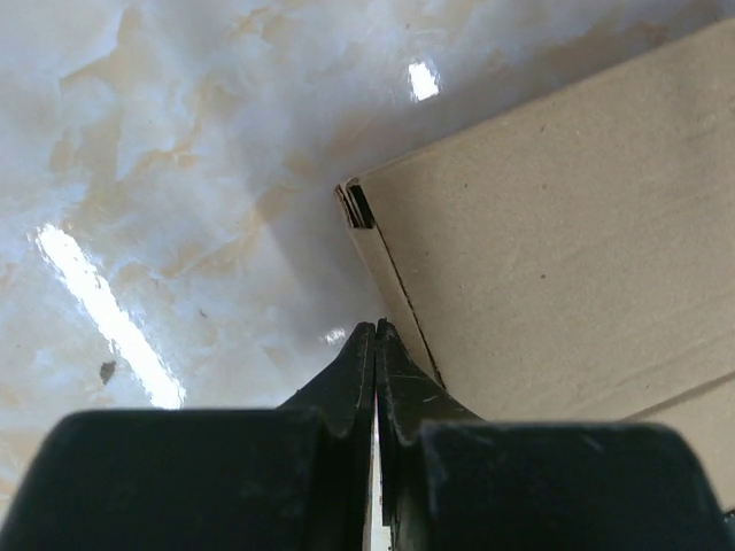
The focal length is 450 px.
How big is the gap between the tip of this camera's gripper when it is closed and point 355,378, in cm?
5.3

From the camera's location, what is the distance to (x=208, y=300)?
0.488 ft

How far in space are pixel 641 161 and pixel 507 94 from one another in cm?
4.8

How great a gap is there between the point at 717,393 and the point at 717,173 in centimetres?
7.9

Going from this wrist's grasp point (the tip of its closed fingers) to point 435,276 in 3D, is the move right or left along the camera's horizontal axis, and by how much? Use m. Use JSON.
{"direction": "right", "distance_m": 0.018}

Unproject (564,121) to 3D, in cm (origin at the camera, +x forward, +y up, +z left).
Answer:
(12.8, 4.4, -5.5)

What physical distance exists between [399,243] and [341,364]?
4.4 centimetres

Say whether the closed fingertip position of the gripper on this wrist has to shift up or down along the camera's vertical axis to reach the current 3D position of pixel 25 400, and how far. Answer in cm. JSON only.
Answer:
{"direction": "down", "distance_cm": 2.1}

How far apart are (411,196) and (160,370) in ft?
0.337

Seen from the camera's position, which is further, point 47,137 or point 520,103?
point 520,103

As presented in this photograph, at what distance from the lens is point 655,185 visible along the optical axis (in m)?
0.135

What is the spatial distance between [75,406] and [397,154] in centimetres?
13.7

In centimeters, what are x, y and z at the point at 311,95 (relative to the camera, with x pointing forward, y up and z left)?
(13.6, 5.5, 1.9)

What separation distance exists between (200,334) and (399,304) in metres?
0.069

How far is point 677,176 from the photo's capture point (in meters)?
0.135

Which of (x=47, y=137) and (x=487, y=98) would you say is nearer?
(x=47, y=137)

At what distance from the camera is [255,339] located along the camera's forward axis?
0.157 meters

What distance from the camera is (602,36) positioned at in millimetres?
152

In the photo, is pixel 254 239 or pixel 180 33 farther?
pixel 254 239

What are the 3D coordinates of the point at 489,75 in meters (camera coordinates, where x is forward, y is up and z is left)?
(0.147, 0.066, -0.038)

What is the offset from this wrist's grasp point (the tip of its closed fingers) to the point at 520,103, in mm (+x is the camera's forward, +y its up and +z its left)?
(4, 78, -50)

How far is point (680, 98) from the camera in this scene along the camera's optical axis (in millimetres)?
131

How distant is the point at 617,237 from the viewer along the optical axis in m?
0.137

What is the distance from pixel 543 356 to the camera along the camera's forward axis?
0.144 metres

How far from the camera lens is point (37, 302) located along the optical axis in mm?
136
